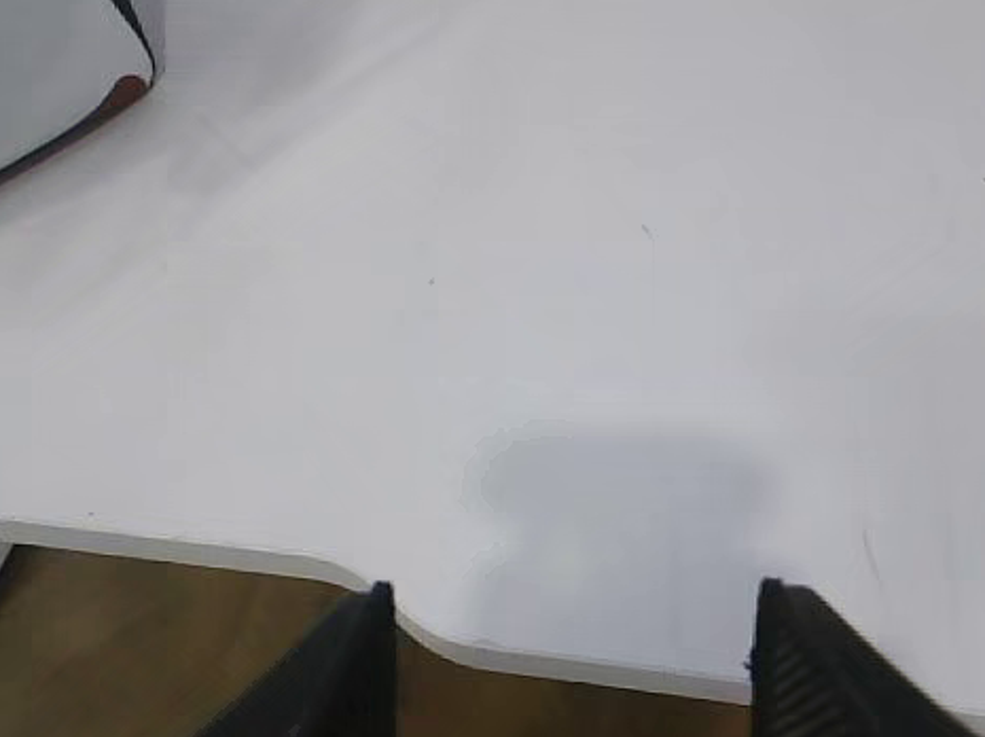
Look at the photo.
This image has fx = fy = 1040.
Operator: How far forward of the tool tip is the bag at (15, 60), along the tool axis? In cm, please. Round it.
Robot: 36 cm.
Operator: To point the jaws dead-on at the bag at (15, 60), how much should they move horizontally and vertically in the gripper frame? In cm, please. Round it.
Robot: Left: 22 cm, then up: 4 cm.
